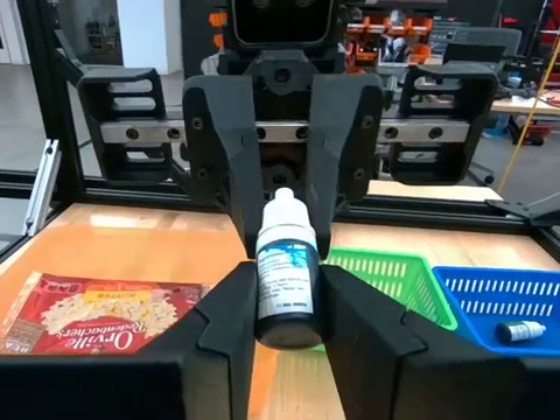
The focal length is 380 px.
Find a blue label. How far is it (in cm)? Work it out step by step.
Pixel: (289, 274)
Edges: (259, 279), (311, 277)
Span in pixels = sqrt((311 - 259)^2 + (279 - 277)^2) = 52 px
Real span: about 1.3 cm
Depth = focal length * real span / span in pixels = 380 * 1.3 / 52 = 9.5 cm
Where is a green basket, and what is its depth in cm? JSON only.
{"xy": [386, 274], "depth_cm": 41.4}
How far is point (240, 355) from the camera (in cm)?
6.9
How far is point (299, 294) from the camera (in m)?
0.088
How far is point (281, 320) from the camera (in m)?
0.085
